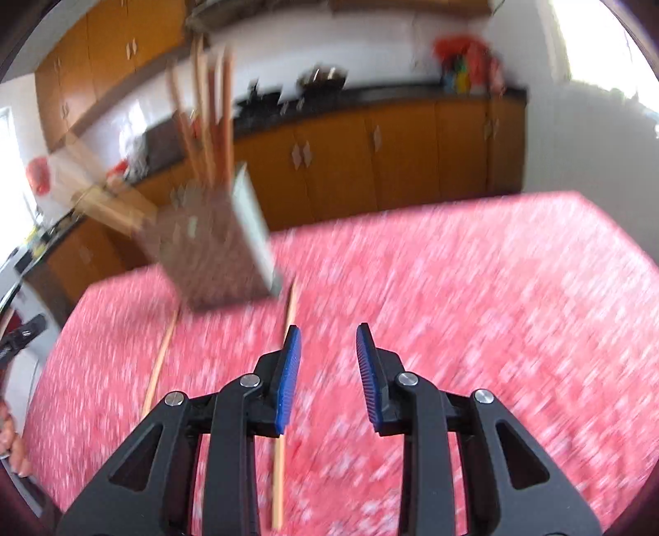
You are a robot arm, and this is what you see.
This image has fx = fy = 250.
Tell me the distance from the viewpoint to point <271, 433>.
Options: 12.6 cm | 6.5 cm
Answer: 6.5 cm
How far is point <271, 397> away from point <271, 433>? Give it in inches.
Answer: 0.5 in
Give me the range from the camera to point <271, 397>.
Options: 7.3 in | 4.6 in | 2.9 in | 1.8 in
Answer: 2.9 in
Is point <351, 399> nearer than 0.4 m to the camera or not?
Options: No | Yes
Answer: Yes
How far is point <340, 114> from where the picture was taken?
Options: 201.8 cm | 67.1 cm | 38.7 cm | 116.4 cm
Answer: 116.4 cm
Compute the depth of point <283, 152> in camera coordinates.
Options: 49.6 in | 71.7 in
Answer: 49.6 in
